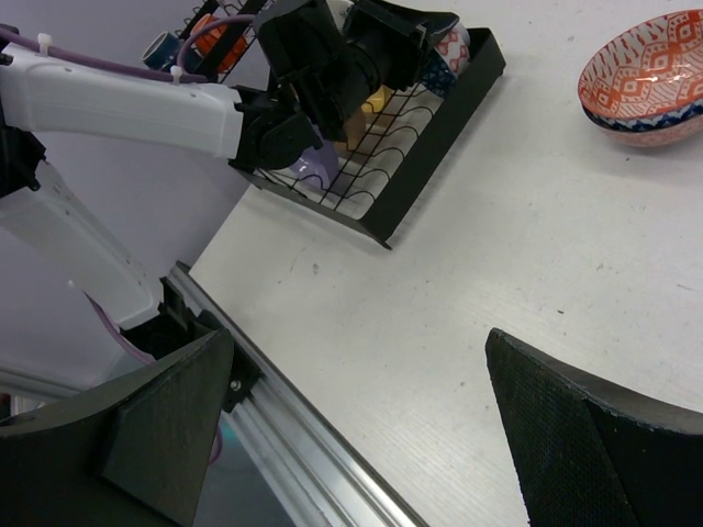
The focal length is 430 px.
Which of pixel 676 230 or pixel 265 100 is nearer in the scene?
pixel 676 230

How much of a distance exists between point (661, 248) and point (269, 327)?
457mm

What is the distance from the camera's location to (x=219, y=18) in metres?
0.55

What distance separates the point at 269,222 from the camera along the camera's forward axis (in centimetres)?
72.0

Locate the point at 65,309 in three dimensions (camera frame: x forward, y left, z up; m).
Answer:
(0.763, 0.527, -0.069)

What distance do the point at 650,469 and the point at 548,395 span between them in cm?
3.5

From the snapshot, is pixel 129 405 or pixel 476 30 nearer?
pixel 129 405

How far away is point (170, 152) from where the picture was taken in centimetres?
77.0

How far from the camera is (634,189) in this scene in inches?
15.22

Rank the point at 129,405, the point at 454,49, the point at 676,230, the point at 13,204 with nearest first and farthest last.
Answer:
the point at 129,405 → the point at 676,230 → the point at 13,204 → the point at 454,49

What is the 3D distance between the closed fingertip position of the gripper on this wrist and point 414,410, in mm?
295

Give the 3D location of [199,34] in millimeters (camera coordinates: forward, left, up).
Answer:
(504, 190, 278)

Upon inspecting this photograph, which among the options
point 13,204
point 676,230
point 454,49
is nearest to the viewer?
point 676,230

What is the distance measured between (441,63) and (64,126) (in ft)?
1.24

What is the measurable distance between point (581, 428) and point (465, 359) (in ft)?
1.09

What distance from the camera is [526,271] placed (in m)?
0.41

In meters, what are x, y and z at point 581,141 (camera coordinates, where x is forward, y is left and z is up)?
(0.442, -0.228, 0.133)

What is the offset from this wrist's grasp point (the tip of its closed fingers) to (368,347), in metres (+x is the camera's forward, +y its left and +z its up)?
(0.332, -0.011, -0.068)

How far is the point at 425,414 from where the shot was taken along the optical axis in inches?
15.97

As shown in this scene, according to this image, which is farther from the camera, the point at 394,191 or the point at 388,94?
the point at 388,94

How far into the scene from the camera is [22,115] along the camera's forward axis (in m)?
0.33

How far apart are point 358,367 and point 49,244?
0.34m

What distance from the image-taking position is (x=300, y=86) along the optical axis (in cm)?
40.3

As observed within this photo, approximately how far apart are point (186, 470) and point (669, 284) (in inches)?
14.49

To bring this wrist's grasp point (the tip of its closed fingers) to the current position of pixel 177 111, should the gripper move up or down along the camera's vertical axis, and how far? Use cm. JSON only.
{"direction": "up", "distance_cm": 15.7}

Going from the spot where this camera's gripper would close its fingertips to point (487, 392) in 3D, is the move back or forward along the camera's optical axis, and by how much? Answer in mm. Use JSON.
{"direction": "forward", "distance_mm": 232}

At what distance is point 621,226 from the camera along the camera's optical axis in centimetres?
37.8
